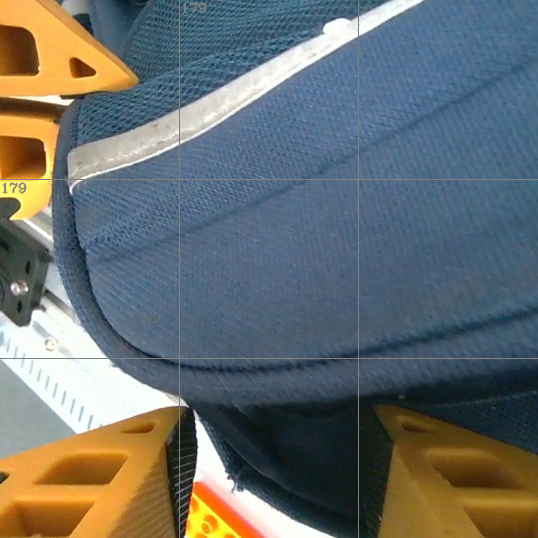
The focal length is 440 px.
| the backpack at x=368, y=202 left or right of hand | right |
